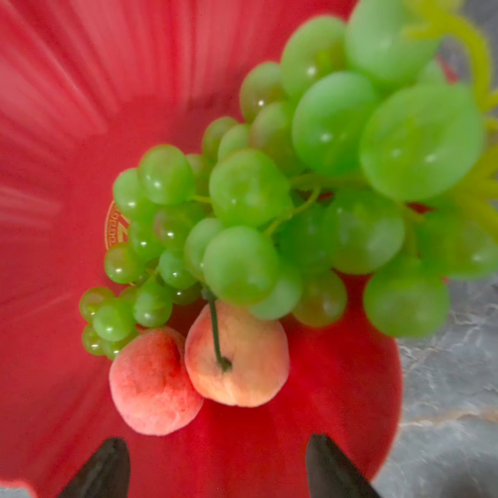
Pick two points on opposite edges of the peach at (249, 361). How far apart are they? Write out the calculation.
Physical span ≈ 4.0 cm
Edges: (186, 340), (288, 374)
Span in the image = √((288 - 186)² + (374 - 340)²) = 108 px
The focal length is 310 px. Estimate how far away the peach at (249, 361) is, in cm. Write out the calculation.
Distance = focal length · physical span / span in the image = 310 · 4.0 / 108 = 11.5 cm
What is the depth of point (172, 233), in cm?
11.6
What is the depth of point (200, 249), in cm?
8.8
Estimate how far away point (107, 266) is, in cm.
14.1
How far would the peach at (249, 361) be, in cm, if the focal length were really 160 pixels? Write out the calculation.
Distance = focal length · physical span / span in the image = 160 · 4.0 / 108 = 5.9 cm
